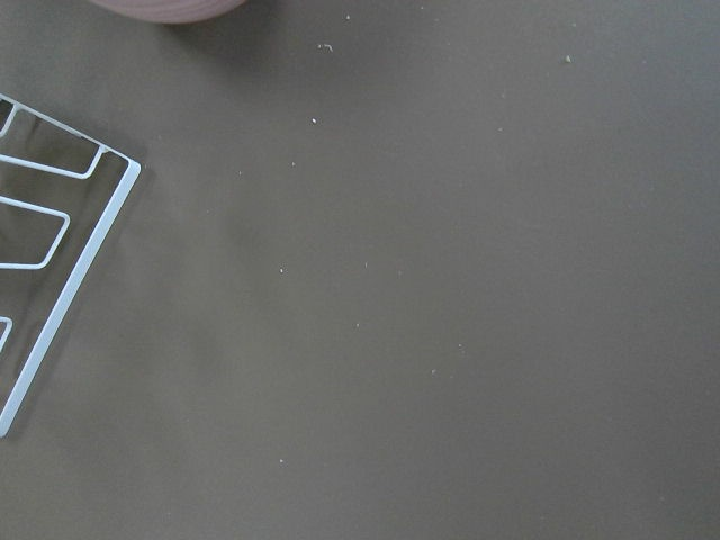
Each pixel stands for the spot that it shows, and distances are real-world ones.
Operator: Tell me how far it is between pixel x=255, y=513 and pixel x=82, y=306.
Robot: 171 millimeters.
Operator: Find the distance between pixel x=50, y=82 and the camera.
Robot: 337 millimeters.
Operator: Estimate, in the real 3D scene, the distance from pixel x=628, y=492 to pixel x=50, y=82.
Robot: 453 millimeters.
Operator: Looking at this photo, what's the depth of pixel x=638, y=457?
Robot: 329 millimeters.
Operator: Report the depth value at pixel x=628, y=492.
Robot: 328 millimeters.
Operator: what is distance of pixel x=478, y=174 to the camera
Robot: 332 millimeters.
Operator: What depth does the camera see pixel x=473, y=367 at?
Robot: 330 millimeters.
